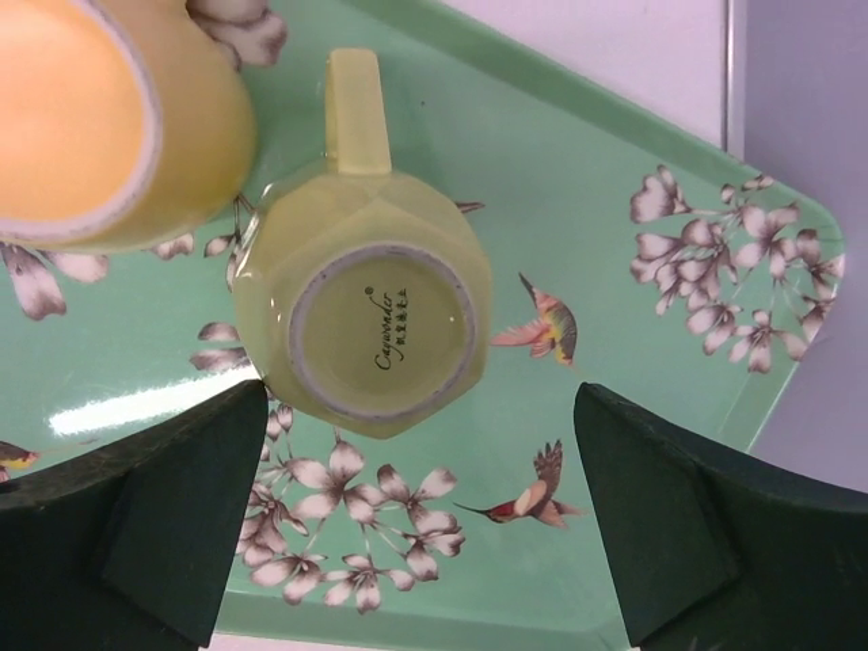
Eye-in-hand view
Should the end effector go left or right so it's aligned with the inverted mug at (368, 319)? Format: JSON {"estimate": "left"}
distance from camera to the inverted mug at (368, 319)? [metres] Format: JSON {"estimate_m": 0.131}
